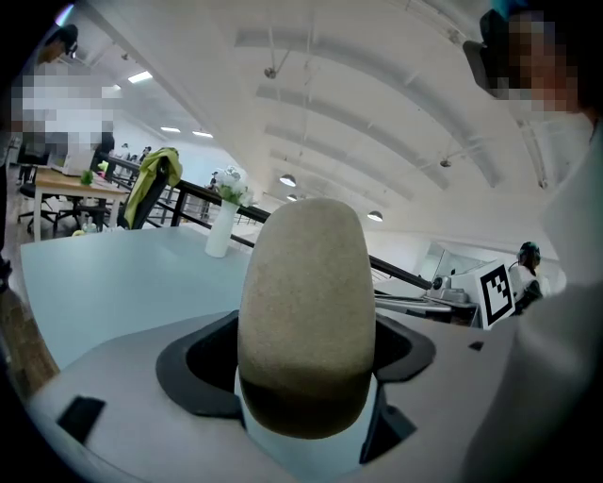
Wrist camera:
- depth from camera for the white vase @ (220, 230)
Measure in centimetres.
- I'd say 53.1 centimetres.
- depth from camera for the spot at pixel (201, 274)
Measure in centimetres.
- I'd say 37.9 centimetres.
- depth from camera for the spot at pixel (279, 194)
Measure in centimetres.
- I'd say 712.8 centimetres.
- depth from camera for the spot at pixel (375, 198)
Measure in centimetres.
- I'd say 501.8 centimetres.
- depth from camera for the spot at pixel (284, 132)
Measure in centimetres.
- I'd say 354.2 centimetres.
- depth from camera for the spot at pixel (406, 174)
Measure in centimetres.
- I'd say 321.6 centimetres.
